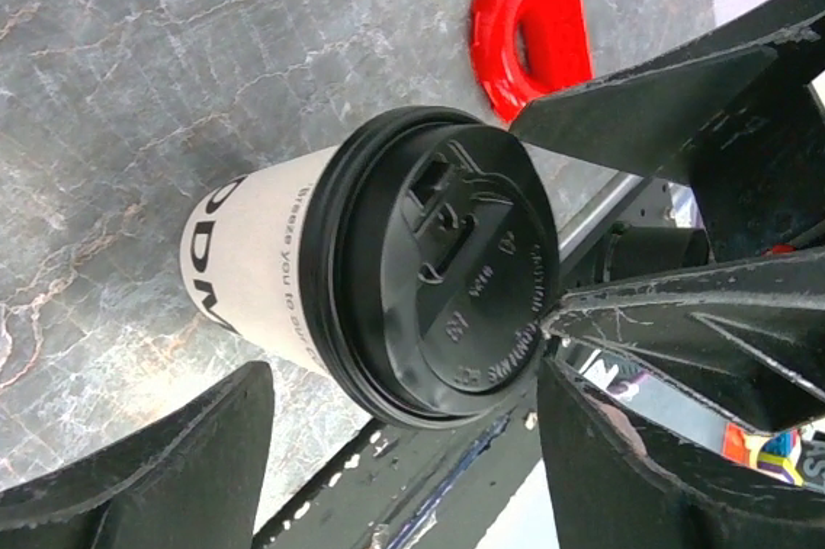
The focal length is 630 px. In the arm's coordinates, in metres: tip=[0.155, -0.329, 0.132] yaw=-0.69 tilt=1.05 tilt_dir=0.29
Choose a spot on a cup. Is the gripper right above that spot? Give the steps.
Cup: pixel (368, 254)
Spot straight below the gripper: (380, 370)
Offset right in the picture ≈ -0.005 m
Offset up in the picture ≈ 0.028 m
Picture right, in the arm's axes = (cos(yaw), sin(yaw)) = (cos(-0.69), sin(-0.69)) = (0.771, -0.637)
Picture up, in the arm's axes = (-sin(yaw), cos(yaw)) = (0.637, 0.771)
Move = offset right × picture right + offset up × picture up = -0.005 × (0.771, -0.637) + 0.028 × (0.637, 0.771) = (0.014, 0.025) m
New position = tip + move = (0.155, -0.329) + (0.014, 0.025) = (0.169, -0.304) m
Length of the move = √(0.014² + 0.025²) = 0.029 m
Lined up (within 0.02 m)? 0.029 ≥ 0.02, so no
